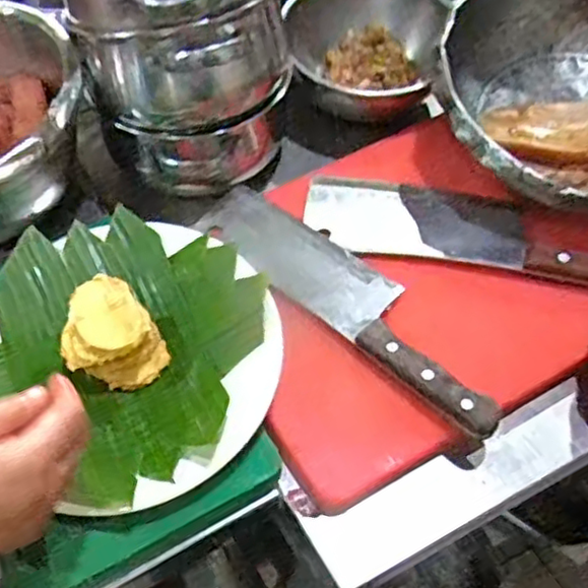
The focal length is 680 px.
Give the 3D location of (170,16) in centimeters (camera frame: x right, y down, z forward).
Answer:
(-9.4, -20.4, 55.1)

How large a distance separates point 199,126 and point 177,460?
0.324m

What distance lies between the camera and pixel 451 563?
101.4 cm

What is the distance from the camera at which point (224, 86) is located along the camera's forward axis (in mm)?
641

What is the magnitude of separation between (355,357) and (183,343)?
0.455 feet

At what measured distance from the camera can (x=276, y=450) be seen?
1.706ft

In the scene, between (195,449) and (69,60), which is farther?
(69,60)

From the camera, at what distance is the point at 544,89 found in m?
0.757

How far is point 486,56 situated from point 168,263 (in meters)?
0.389

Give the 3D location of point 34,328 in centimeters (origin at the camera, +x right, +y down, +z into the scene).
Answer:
(-21.2, 3.0, 55.3)

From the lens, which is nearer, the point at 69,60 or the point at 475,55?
the point at 69,60

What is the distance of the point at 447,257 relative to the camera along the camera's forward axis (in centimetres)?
62.0

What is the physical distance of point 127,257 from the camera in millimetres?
583

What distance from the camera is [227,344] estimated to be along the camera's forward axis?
0.523 meters

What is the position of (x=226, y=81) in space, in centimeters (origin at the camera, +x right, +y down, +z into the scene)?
(-6.0, -18.2, 64.0)

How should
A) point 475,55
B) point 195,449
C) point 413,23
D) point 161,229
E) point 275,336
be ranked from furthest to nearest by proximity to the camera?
point 413,23, point 475,55, point 161,229, point 275,336, point 195,449

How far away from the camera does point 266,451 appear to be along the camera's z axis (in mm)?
505

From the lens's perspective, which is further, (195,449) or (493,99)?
(493,99)

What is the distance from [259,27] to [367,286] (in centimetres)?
24.4

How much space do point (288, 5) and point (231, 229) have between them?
0.288 meters

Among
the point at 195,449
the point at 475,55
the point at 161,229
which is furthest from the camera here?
the point at 475,55

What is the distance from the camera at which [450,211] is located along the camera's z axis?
651 millimetres

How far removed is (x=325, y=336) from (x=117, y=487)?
208 millimetres
